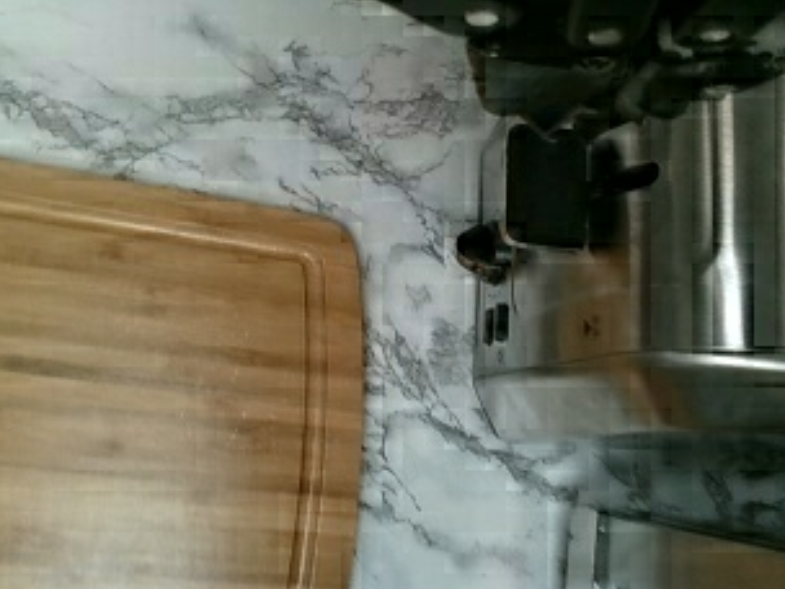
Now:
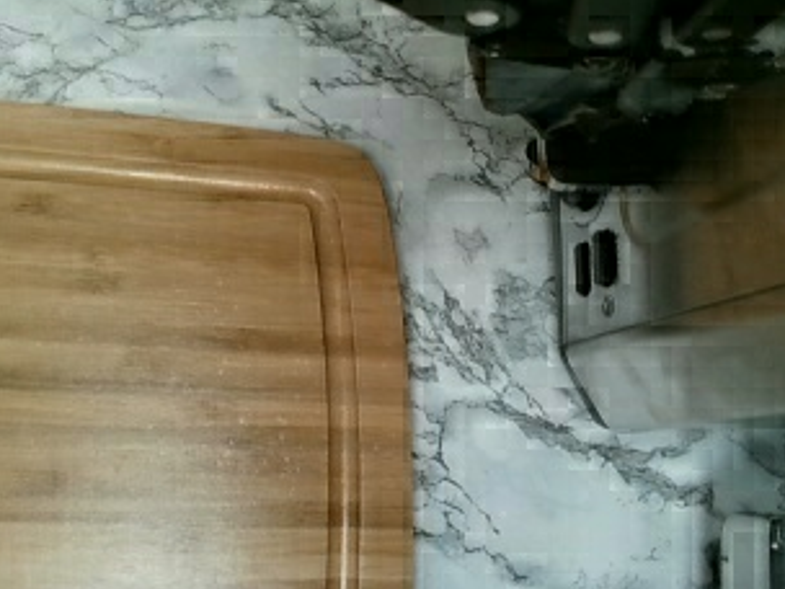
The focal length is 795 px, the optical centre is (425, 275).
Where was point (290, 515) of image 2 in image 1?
[273, 483]
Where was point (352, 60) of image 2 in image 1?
[342, 155]
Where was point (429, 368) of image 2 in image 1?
[380, 386]
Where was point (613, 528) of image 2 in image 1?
[502, 511]
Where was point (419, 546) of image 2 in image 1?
[362, 514]
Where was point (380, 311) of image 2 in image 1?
[347, 344]
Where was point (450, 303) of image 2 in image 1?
[399, 340]
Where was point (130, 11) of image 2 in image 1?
[183, 109]
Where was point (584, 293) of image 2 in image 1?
[489, 343]
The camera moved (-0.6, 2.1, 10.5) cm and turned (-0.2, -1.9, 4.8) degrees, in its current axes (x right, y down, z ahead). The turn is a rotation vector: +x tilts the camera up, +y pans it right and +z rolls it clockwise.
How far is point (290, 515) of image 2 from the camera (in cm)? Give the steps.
Same point in image 1: (273, 483)
Lens distortion: small
With the camera's turn undone = (273, 483) rotated by (0.2, 1.9, -4.8) degrees = (318, 490)
Disparity in x = 318 - 290 = 28 px
Pixels from centre = 318 - 425 = -107 px
Depth = (focal length · move right - pixels from centre · move ahead) / disparity = (795 · (-0.6) - (-107) · 10.5) / 28 = (-477 - (-1123.5)) / 28 = 646.5 / 28 = 23.1 cm
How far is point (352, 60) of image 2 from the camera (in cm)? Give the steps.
Same point in image 1: (342, 155)
Lens distortion: small
With the camera's turn undone = (342, 155) rotated by (0.2, 1.9, -4.8) degrees = (359, 159)
Disparity in y = 159 - 60 = 99 px
Pixels from centre = 159 - 275 = -116 px
Depth = (focal length · move down - pixels from centre · move ahead) / disparity = (795 · 2.1 - (-116) · 10.5) / 99 = (1669.5 - (-1218)) / 99 = 2887.5 / 99 = 29.2 cm
